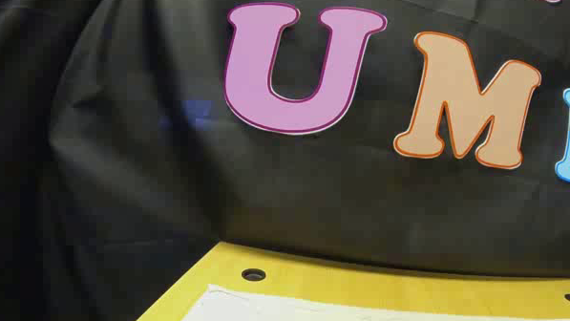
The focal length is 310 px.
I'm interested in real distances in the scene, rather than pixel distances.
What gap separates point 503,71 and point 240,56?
0.45 m

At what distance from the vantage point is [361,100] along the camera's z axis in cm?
47.6

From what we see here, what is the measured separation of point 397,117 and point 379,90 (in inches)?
2.30

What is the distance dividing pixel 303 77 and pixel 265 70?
2.58 inches

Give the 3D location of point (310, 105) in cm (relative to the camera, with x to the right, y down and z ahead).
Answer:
(3.9, -10.2, 49.4)

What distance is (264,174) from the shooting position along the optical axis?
21.72 inches

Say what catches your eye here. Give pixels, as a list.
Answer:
- wooden table (429,291)

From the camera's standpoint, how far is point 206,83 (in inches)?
20.78

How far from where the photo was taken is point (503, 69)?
0.41 meters

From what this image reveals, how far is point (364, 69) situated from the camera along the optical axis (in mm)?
462

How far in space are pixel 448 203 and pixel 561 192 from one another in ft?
0.84

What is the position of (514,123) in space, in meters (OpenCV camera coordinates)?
(0.391, -0.091, 0.425)

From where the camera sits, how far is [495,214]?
0.46 metres

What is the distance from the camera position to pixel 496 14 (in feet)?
1.29

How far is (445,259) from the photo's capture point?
0.50m
